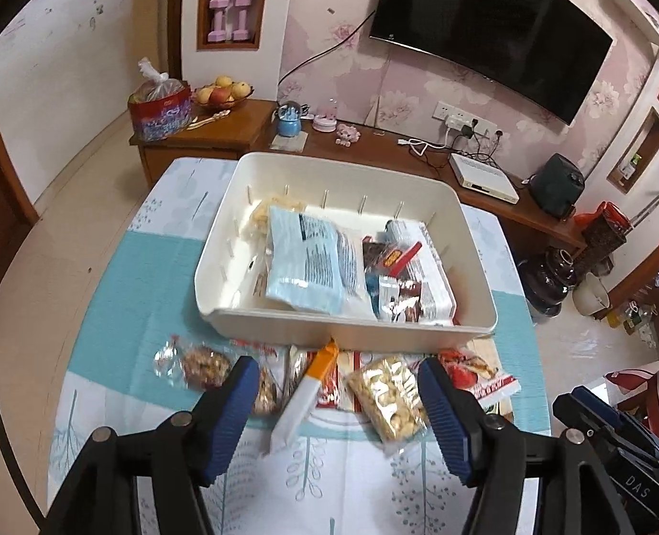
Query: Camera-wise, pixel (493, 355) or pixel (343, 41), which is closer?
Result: Pixel (493, 355) is nearer the lens.
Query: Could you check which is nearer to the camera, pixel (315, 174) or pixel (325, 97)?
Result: Should be pixel (315, 174).
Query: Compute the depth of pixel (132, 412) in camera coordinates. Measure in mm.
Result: I'd estimate 238 mm.
